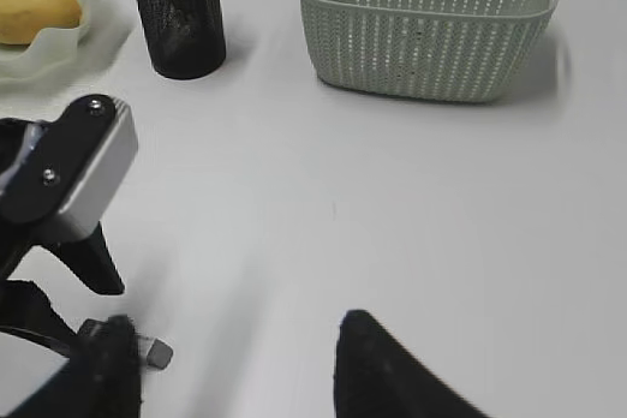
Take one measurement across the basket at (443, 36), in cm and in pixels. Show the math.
Actual size ~ 17.9 cm
Edge pixels: (305, 36), (538, 36)
Apparent size = 538 - 305 = 233 px
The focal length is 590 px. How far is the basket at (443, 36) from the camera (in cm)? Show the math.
Distance from the camera = focal length * actual size / apparent size = 590 * 17.9 / 233 = 45.3 cm
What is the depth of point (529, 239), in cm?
41.2
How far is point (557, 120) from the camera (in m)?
0.483
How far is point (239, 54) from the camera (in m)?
0.580
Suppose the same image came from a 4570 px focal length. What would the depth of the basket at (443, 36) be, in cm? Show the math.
Distance from the camera = focal length * actual size / apparent size = 4570 * 17.9 / 233 = 351.1 cm
